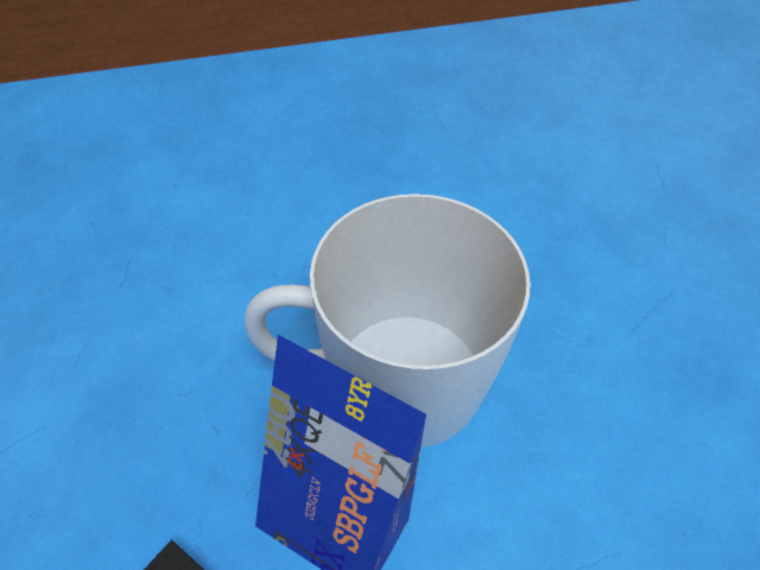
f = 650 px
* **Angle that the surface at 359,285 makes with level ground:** 85 deg
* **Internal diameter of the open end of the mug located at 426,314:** 9.3 cm
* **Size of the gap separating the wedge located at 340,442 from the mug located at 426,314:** 2.0 cm
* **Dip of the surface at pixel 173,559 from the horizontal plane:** 0 deg
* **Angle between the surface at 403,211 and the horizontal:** 89 deg
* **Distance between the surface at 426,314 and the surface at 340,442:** 14.2 cm
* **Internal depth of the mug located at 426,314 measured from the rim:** 9.4 cm
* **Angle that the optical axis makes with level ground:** 53 deg
